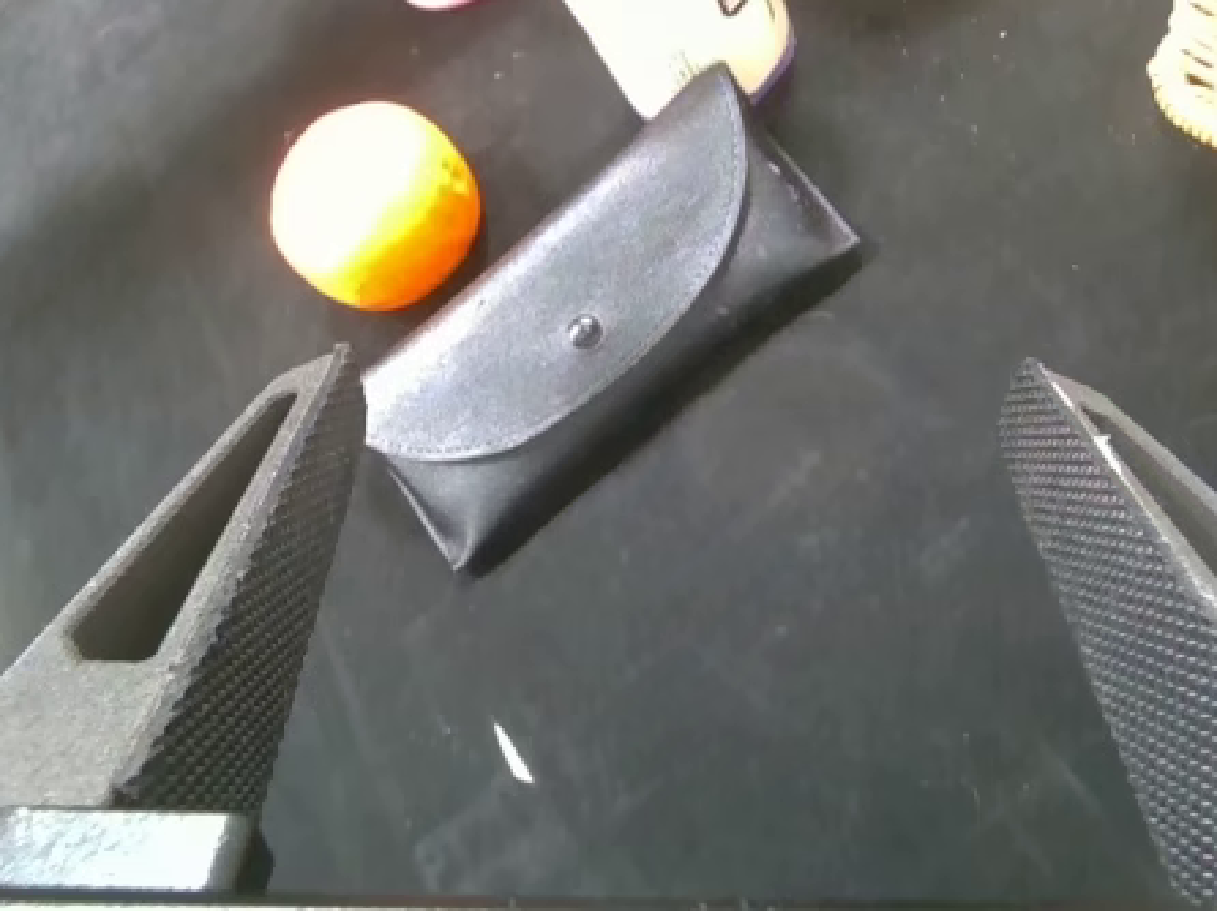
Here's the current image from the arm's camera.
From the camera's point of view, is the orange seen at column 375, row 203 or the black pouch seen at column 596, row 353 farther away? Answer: That would be the orange.
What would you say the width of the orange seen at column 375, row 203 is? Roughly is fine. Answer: 7 centimetres
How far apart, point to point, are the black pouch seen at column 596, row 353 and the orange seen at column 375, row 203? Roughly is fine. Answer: ~10 centimetres
